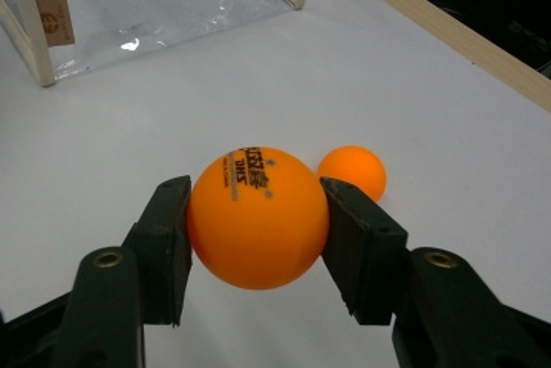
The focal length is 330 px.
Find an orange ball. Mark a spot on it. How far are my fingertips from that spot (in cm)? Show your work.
Where the fingertips would meet: pixel (253, 202), depth: about 11.2 cm
Orange ball: pixel (257, 212), depth: about 6.5 cm
Forward = object depth - fingertip depth = 6.5 - 11.2 = -4.7 cm
Right of the fingertips: about -0.3 cm
Down from the fingertips: about -0.1 cm
Total distance = sqrt(forward^2 + right^2 + down^2) = sqrt((-4.7)^2 + (-0.3)^2 + (-0.1)^2) = 4.7 cm
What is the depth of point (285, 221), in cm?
6.5
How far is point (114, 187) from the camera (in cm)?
20.0
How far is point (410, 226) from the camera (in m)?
0.209
